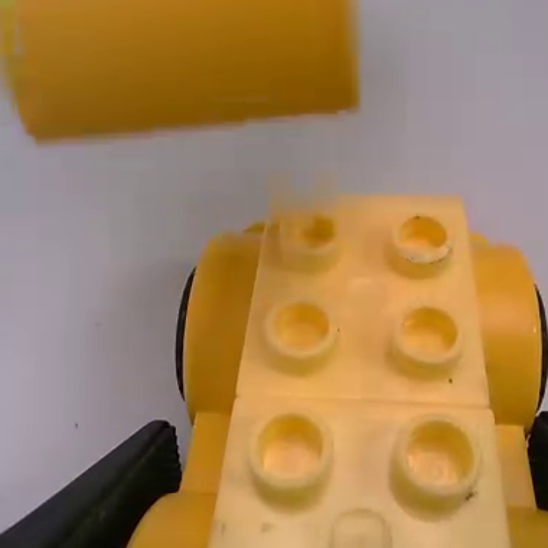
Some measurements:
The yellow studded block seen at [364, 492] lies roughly 34 millimeters from the fingertips.
